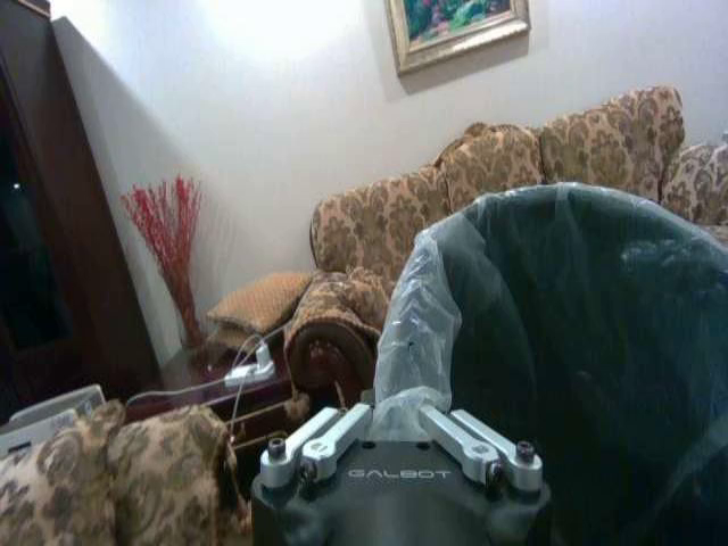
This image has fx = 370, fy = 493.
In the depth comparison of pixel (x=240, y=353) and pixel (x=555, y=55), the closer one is pixel (x=240, y=353).
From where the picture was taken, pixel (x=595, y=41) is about 7.4 feet away.
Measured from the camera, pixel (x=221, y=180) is 7.5 feet away.
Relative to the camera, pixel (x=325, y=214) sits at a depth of 6.7 feet.
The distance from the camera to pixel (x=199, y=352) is 7.0 feet.
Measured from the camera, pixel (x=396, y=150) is 7.6 feet away.
